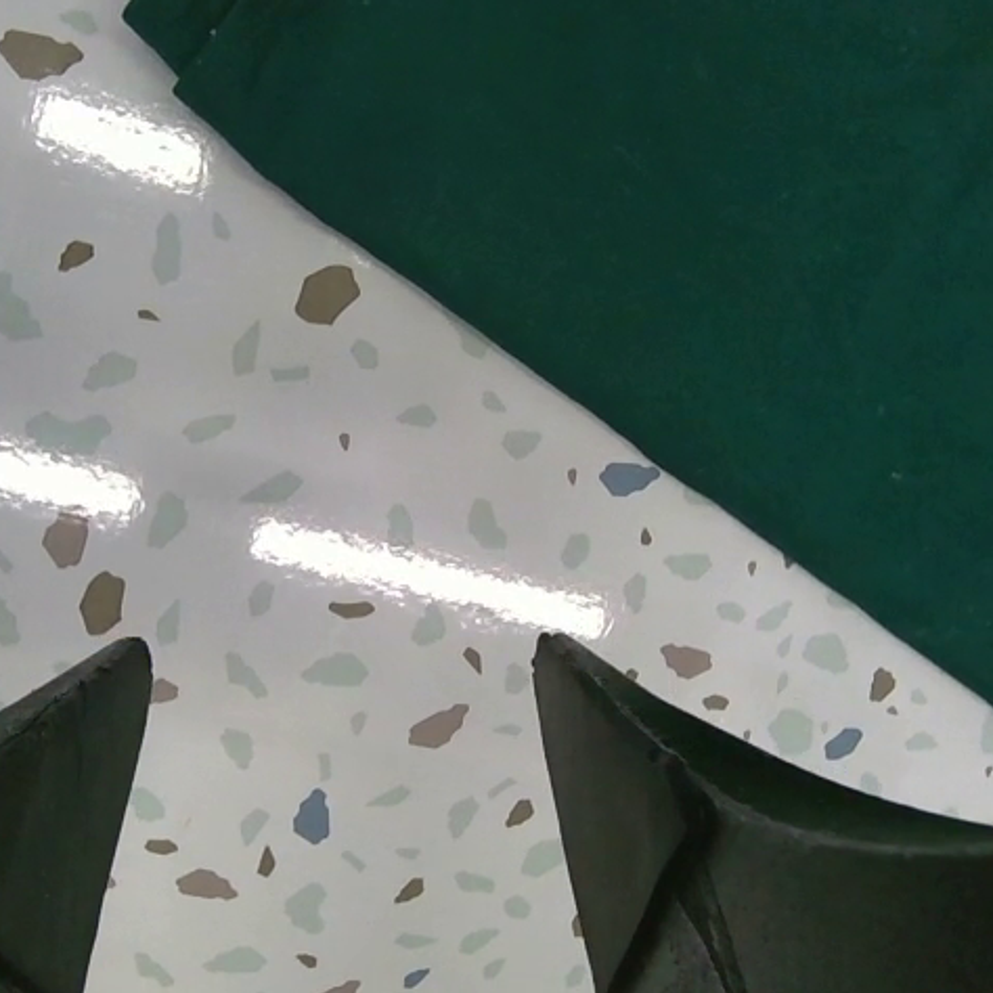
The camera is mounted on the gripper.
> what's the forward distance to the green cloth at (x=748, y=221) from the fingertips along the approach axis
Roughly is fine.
140 mm
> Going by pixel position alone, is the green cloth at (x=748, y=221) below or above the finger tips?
Above
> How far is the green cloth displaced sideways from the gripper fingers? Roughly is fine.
Right: 115 mm
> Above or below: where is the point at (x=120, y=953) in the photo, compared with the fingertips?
Below
